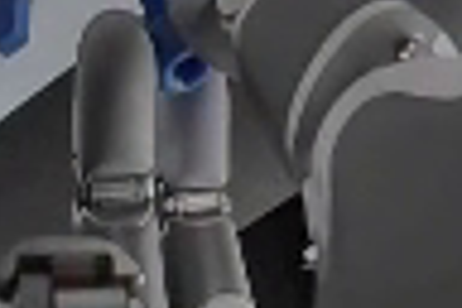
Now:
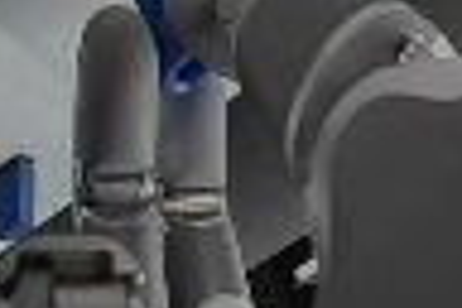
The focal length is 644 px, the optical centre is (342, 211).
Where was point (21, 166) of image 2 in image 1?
out of view
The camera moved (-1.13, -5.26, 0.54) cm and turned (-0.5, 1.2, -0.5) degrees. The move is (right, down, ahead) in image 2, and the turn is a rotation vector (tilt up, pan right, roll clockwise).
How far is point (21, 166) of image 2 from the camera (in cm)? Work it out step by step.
Same point in image 1: out of view, so can't triangulate
Depth ≈ 18.7 cm
